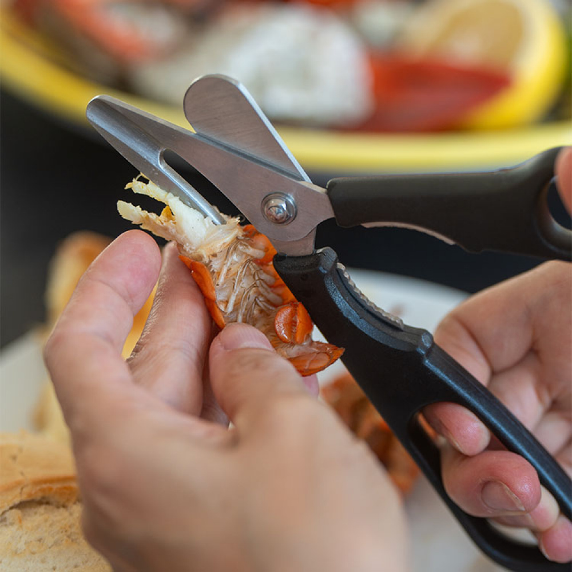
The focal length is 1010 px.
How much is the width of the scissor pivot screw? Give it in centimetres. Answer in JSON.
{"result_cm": 1.1}

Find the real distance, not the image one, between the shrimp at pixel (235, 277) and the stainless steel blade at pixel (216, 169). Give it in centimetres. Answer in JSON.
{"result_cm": 3.7}

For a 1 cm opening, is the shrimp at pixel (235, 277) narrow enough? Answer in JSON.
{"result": false}

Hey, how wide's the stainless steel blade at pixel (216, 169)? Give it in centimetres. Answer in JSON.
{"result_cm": 2.0}

